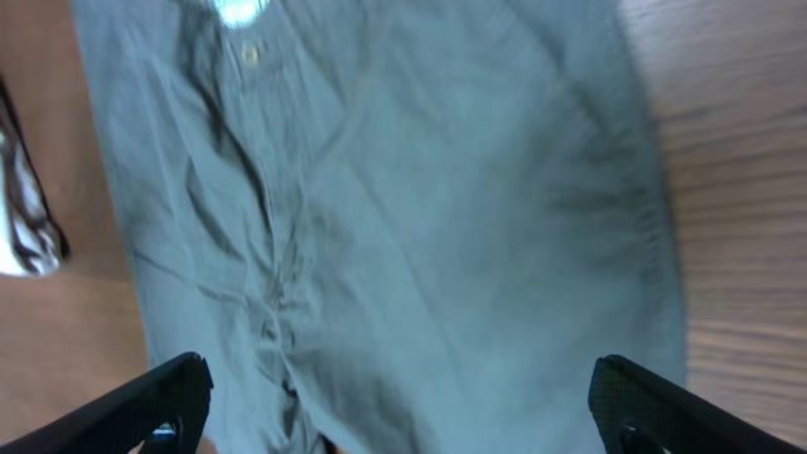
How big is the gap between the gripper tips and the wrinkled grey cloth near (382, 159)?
~20.9 centimetres

